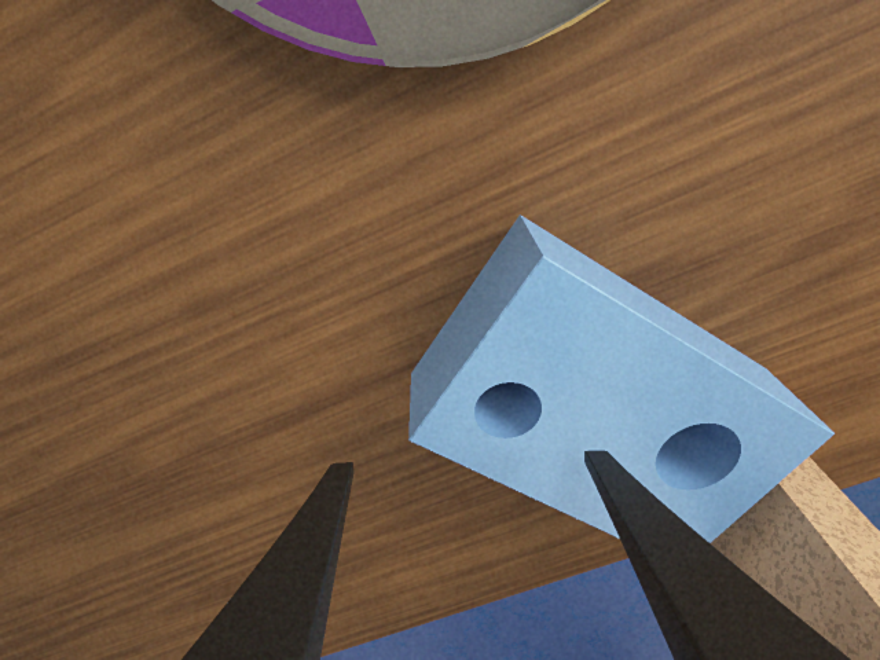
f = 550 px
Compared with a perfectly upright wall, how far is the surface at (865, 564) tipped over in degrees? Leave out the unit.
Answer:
0
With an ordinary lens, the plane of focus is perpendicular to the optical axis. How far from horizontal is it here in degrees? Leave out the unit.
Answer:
27
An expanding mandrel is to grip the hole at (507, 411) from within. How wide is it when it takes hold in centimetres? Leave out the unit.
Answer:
2
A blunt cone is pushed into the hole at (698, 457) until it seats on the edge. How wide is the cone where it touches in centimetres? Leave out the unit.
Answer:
3
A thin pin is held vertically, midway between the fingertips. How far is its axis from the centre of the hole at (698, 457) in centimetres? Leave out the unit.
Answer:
9
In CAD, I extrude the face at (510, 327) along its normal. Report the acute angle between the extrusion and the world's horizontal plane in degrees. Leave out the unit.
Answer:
90
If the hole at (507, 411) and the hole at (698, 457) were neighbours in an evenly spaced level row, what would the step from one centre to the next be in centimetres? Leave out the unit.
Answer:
7
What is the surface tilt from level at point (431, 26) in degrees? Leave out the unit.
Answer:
33
